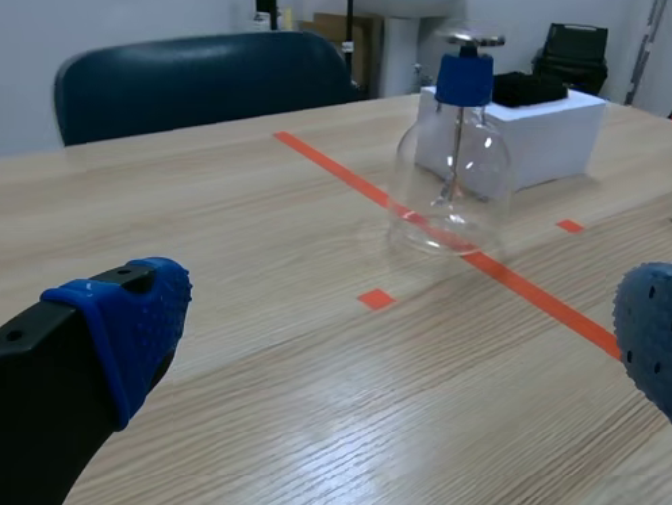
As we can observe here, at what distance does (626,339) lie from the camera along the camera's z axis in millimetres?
105

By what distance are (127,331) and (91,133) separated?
0.59m

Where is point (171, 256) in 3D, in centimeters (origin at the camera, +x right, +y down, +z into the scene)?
(-12.3, 0.3, 40.0)

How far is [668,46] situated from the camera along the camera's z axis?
278.3cm

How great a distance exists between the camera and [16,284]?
1.183 feet

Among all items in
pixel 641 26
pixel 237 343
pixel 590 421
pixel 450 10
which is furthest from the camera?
pixel 641 26

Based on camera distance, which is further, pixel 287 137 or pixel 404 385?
pixel 287 137

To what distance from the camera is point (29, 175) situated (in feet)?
1.67

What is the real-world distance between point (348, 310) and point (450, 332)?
68 millimetres

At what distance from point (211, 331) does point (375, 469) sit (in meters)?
0.14

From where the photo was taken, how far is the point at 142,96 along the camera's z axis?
0.66 metres

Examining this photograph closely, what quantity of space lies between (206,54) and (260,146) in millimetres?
204

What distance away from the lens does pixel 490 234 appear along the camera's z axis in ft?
1.36

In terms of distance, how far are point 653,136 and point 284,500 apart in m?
0.70

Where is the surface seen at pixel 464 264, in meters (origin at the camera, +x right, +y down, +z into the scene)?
(0.099, 0.010, 0.406)

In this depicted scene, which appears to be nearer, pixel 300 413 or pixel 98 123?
pixel 300 413

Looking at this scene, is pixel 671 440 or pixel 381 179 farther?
pixel 381 179

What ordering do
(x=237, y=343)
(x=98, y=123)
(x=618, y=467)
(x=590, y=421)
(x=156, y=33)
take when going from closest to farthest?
(x=618, y=467) → (x=590, y=421) → (x=237, y=343) → (x=98, y=123) → (x=156, y=33)

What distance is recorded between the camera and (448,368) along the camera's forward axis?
0.31m

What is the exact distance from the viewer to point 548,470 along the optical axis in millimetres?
248

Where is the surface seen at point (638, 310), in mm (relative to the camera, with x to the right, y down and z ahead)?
(59, 11, 101)

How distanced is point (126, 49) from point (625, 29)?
112.12 inches

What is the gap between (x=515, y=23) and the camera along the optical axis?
2536mm
